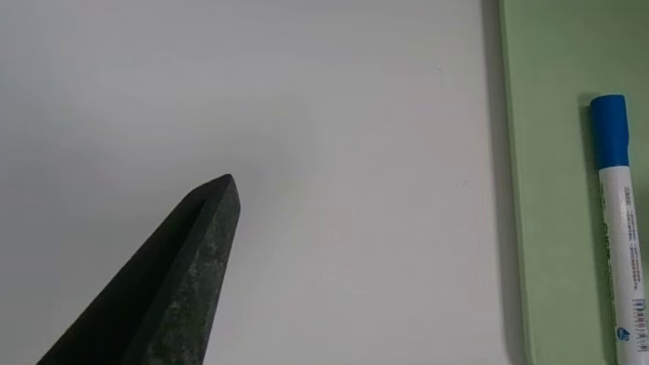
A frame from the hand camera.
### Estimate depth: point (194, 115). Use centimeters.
29.5 centimeters or so.

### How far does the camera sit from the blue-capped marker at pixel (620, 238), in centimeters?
Roughly 27.4 centimeters.

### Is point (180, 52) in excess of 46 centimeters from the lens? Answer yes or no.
no

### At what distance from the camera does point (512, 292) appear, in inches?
Close to 11.1 inches.

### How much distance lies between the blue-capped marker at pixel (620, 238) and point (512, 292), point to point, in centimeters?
The distance is about 6.0 centimeters.

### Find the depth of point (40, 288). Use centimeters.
Maybe 27.6 centimeters.

